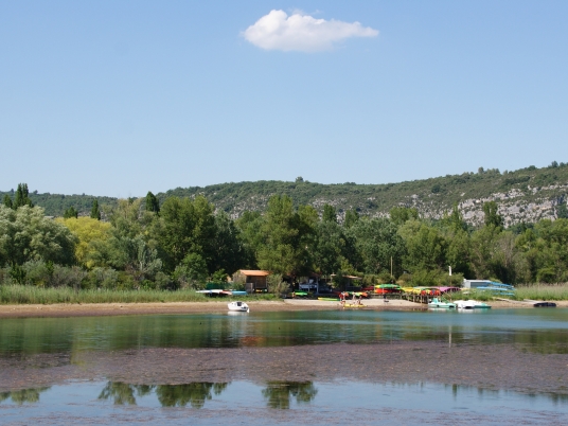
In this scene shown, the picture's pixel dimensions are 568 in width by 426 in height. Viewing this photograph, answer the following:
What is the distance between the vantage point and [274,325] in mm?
62919

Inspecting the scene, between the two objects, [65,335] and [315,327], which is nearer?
[65,335]

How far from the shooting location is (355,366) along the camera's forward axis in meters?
36.3

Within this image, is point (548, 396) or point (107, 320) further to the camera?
point (107, 320)

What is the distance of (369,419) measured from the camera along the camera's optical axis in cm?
2373

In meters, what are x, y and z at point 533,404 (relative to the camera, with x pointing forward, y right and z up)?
(26.06, 8.90, -6.82)

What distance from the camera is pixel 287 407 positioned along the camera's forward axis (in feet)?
85.0

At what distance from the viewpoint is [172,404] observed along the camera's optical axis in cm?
2627

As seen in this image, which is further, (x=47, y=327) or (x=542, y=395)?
(x=47, y=327)

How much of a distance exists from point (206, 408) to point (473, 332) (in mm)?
35814

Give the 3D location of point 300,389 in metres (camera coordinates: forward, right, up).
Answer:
(29.49, 0.66, -7.06)

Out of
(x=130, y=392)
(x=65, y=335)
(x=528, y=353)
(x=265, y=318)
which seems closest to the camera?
(x=130, y=392)

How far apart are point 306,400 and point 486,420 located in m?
6.85

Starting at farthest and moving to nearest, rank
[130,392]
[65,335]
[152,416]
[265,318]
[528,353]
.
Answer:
[265,318] > [65,335] > [528,353] > [130,392] > [152,416]

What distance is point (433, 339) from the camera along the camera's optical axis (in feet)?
164

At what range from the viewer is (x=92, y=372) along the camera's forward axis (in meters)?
33.7

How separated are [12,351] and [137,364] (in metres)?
8.92

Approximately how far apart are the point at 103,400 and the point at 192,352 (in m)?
14.5

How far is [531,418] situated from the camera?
930 inches

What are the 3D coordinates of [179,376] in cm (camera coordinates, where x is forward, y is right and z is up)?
(3242, -456, -717)

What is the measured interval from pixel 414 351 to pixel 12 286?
49.8 meters

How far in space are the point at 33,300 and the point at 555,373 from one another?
57486 millimetres

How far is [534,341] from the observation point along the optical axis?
159 feet
